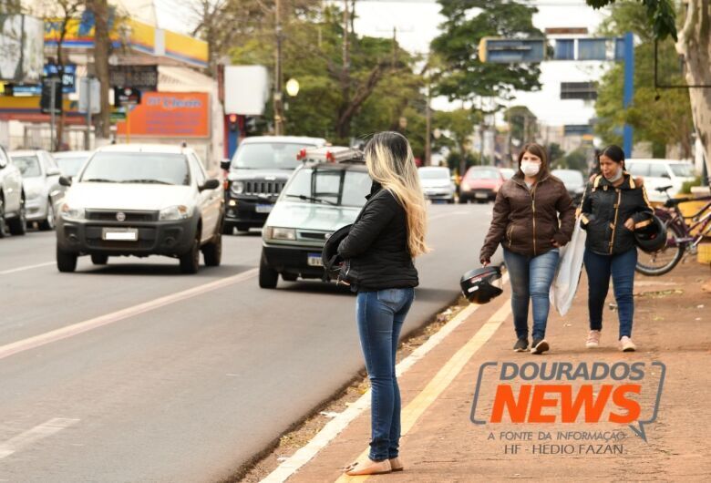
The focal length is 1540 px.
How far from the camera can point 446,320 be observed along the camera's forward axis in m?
16.1

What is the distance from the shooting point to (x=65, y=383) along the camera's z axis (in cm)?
1080

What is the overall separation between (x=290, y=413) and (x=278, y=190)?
20096 millimetres

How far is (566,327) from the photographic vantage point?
47.2 ft

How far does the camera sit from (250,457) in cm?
858

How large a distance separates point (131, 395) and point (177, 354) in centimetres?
204

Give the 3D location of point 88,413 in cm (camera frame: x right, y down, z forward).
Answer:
(-168, 108, 966)

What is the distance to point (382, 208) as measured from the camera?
736 centimetres

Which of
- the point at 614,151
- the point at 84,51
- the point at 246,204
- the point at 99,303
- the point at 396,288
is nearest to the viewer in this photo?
the point at 396,288

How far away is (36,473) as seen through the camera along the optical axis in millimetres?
7871

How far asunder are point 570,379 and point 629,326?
1.71 meters

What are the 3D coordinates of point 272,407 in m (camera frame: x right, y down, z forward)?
(-0.55, 1.11, 10.22)

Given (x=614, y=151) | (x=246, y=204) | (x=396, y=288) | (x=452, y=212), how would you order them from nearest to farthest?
(x=396, y=288), (x=614, y=151), (x=246, y=204), (x=452, y=212)

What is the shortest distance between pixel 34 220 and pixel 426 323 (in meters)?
18.9

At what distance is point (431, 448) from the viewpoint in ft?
27.2

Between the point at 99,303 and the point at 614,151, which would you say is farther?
the point at 99,303

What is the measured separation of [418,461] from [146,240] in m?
12.3

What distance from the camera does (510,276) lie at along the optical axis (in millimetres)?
12453

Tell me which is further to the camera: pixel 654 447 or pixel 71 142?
pixel 71 142

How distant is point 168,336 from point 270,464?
5222mm

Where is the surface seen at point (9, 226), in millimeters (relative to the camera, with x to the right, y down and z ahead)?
(-6790, -295, 30188)

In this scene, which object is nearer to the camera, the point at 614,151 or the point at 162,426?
the point at 162,426

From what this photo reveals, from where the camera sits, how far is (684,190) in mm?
30938
